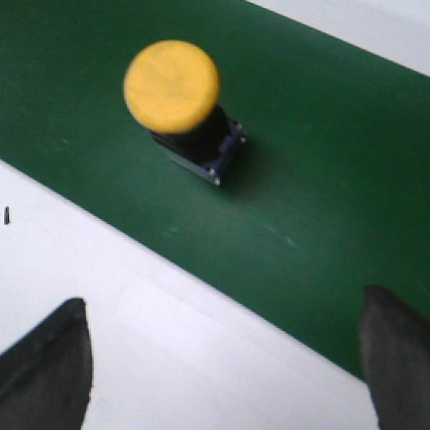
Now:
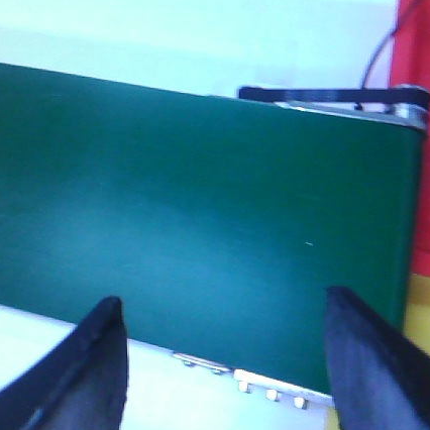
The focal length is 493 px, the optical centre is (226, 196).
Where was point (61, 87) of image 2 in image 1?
[310, 44]
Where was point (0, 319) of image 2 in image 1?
[167, 272]
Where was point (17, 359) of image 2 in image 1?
[179, 319]
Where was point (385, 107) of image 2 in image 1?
out of view
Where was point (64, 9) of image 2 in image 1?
out of view
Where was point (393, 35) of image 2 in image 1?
out of view
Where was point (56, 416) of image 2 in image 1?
on the gripper
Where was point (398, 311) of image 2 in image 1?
out of view
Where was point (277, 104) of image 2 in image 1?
out of view
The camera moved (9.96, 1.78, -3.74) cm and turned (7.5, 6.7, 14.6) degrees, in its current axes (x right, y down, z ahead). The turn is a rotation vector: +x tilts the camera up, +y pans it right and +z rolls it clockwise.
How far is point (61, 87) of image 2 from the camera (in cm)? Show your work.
Same point in image 1: (310, 44)
Lens distortion: small
Corrected for the turn = (310, 44) rotated by (-7.5, -6.7, -14.6) degrees = (219, 104)
Disparity in x = 219 - 61 = 158 px
Pixels from centre = 219 - 226 = -7 px
Depth = (focal length × move right - pixels from centre × move ahead) / disparity = (493 × 9.96 - (-7) × (-3.74)) / 158 = (4910.28 - 26.18) / 158 = 4884.1 / 158 = 30.9 cm
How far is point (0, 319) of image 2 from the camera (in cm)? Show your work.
Same point in image 1: (167, 272)
Lens distortion: small
Corrected for the turn = (167, 272) rotated by (-7.5, -6.7, -14.6) degrees = (136, 362)
Disparity in x = 136 - 0 = 136 px
Pixels from centre = 136 - 226 = -90 px
Depth = (focal length × move right - pixels from centre × move ahead) / disparity = (493 × 9.96 - (-90) × (-3.74)) / 136 = (4910.28 - 336.6) / 136 = 4573.68 / 136 = 33.6 cm
